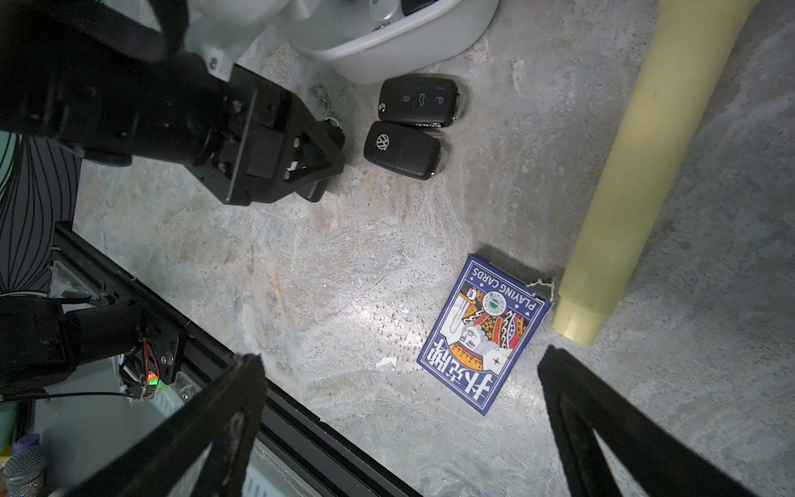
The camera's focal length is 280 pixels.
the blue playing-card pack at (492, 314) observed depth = 193 mm
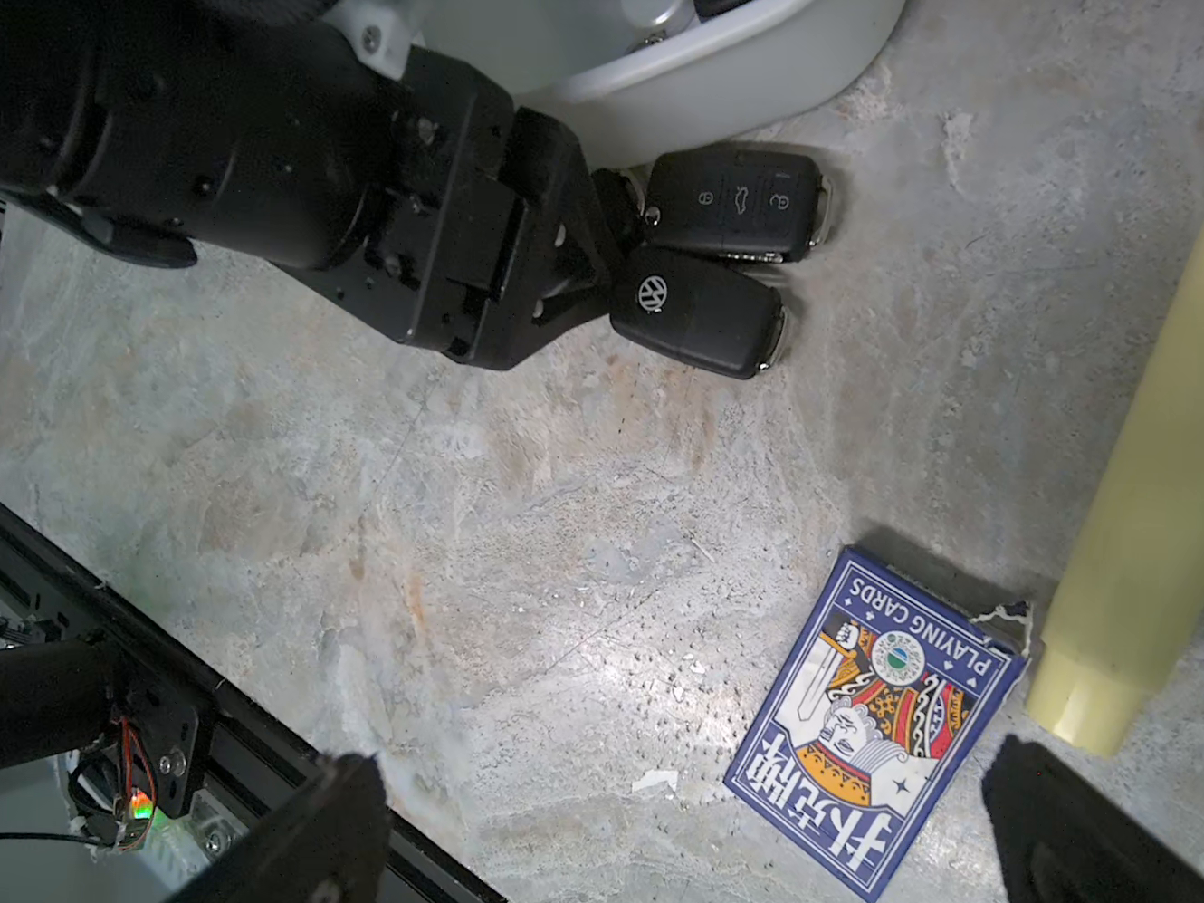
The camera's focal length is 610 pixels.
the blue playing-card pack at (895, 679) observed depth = 190 mm
